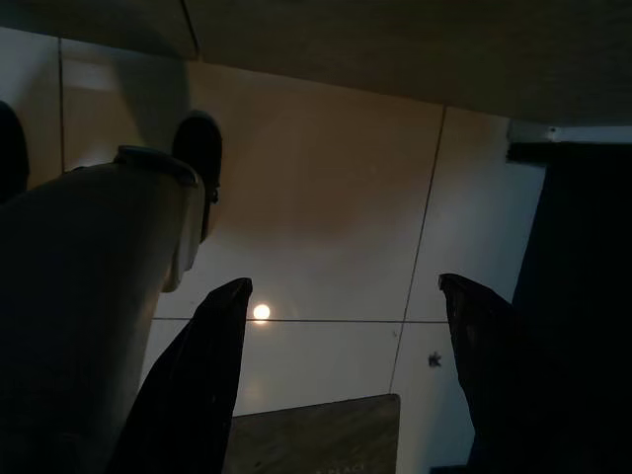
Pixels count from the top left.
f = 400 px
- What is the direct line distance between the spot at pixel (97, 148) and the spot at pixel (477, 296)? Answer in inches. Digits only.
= 22.0
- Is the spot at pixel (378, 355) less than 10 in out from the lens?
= no
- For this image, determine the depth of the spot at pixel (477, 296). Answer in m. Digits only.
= 0.095
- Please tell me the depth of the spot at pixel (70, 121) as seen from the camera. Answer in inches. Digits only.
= 20.2
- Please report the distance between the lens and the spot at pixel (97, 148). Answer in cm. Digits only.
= 52.7
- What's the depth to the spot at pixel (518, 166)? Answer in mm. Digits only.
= 694
